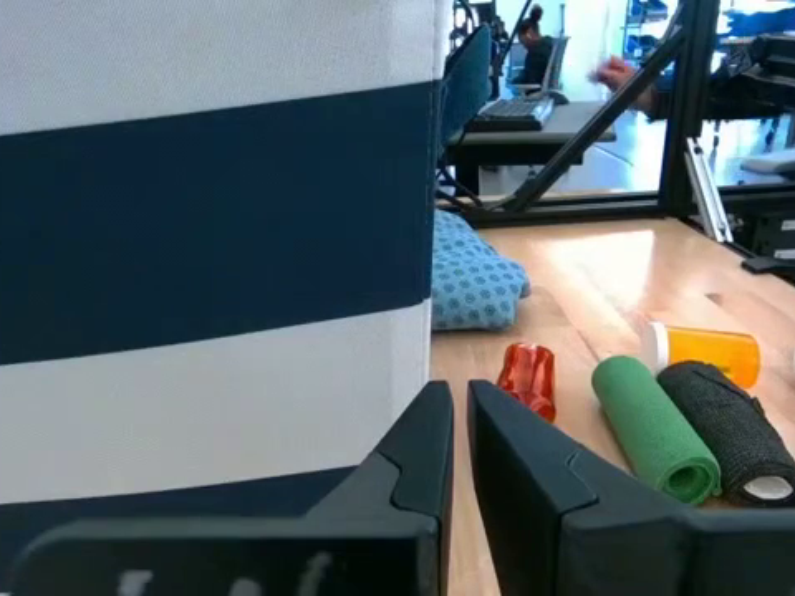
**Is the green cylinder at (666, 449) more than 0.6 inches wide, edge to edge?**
yes

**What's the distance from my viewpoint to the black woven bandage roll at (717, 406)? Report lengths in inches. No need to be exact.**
12 inches

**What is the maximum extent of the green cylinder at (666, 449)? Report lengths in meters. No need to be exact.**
0.10 meters

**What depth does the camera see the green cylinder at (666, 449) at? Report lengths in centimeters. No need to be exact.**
28 centimeters

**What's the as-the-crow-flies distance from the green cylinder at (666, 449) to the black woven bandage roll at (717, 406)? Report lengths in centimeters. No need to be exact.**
5 centimeters

